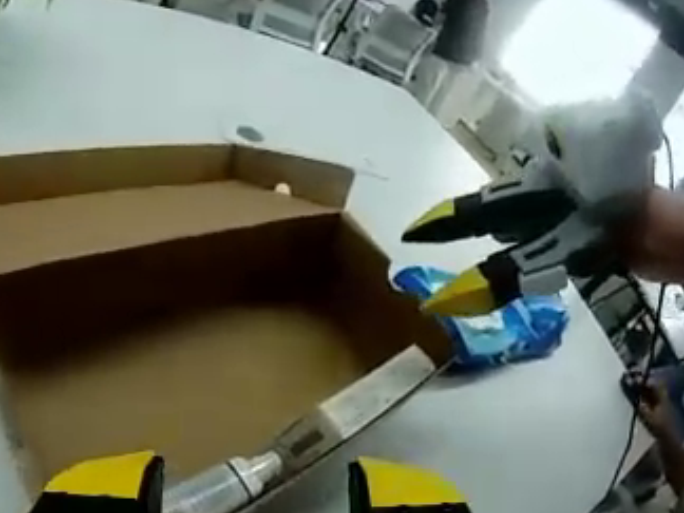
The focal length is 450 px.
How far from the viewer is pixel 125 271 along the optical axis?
0.237 m

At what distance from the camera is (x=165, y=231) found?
0.261 m

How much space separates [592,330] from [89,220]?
32.81 inches

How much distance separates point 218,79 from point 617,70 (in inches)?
176.76

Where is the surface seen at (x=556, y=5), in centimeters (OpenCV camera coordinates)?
(253.3, -271.4, 397.8)

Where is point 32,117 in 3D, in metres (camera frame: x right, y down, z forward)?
(-0.332, -0.157, 0.384)

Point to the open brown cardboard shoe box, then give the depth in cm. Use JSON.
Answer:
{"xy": [174, 317], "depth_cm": 30.6}

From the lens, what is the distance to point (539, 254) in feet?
0.856

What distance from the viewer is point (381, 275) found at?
1.169 ft

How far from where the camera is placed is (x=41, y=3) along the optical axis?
61.2 centimetres

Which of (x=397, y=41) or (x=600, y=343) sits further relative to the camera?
(x=397, y=41)

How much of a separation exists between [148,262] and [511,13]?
5.418 metres

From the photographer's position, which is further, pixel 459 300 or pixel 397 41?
pixel 397 41

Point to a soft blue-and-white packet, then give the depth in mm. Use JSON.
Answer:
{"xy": [488, 326], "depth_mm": 460}

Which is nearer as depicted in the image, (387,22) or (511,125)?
(387,22)

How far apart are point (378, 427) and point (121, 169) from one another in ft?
1.019

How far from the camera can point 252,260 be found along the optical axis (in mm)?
325

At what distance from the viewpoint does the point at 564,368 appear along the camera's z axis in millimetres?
586

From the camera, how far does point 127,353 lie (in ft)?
0.882
